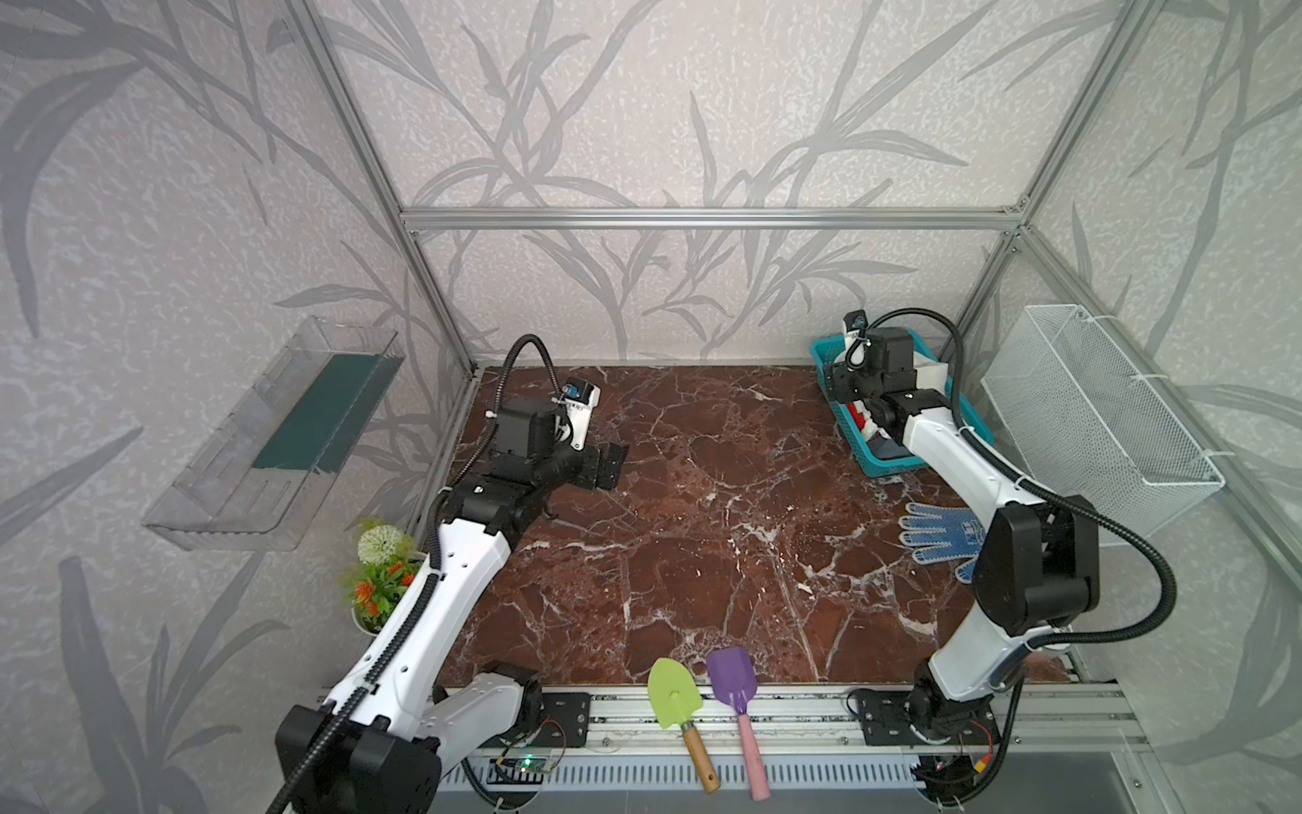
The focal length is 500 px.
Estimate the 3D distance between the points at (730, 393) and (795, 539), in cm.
38.3
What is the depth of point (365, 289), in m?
0.903
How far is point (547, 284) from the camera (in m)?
1.111
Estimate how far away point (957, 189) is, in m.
0.958
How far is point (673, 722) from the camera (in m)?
0.748
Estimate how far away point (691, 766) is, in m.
0.713
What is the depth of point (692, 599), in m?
0.873
